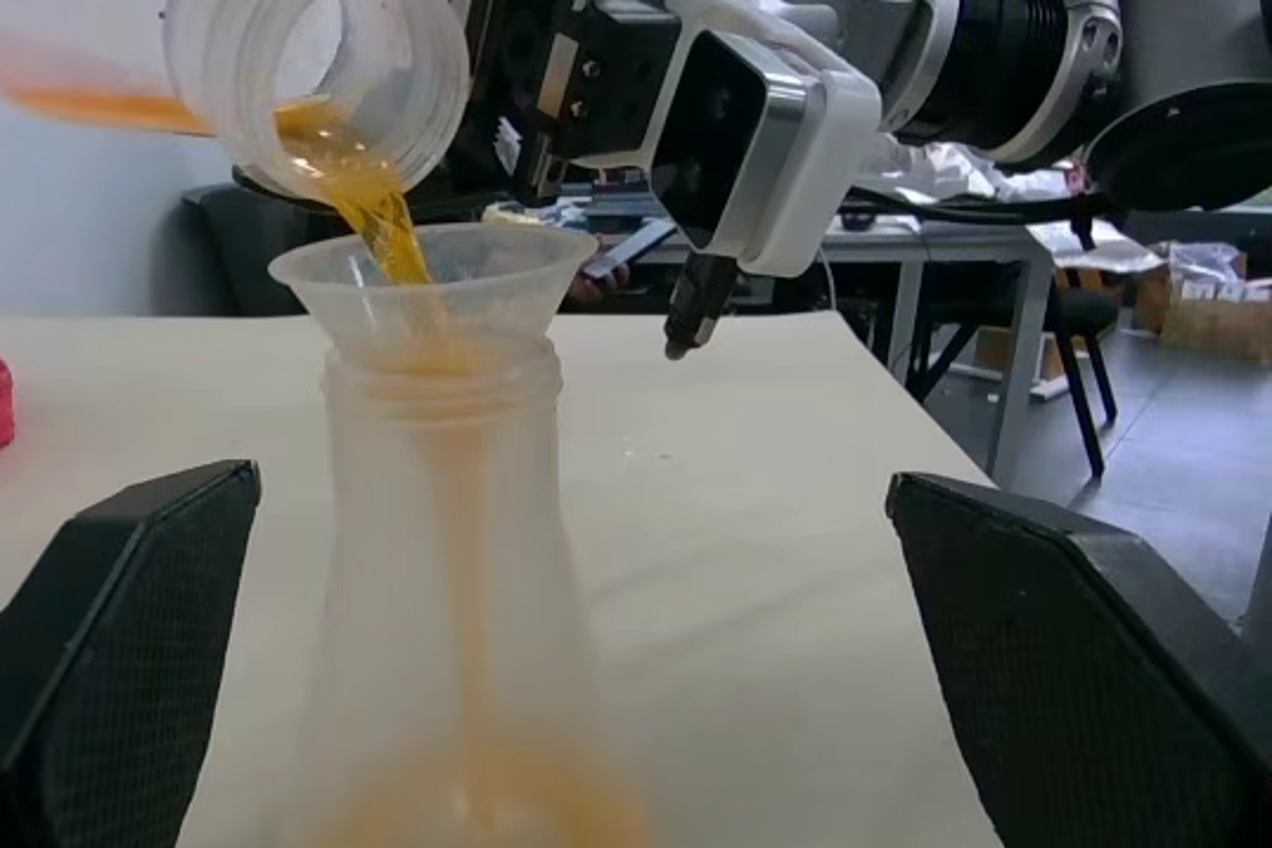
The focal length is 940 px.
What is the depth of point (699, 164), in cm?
20.9
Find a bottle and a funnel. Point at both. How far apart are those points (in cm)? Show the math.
Bottle: pixel (216, 46), depth: about 16.1 cm
Funnel: pixel (479, 292), depth: about 14.9 cm
Difference across the image: about 6.4 cm
Depth difference = 16.1 - 14.9 = 1.2 cm
Total distance = sqrt(difference across the image^2 + depth difference^2) = sqrt(6.4^2 + 1.2^2) = 6.5 cm
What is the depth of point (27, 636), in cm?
6.3
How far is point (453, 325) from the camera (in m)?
0.151
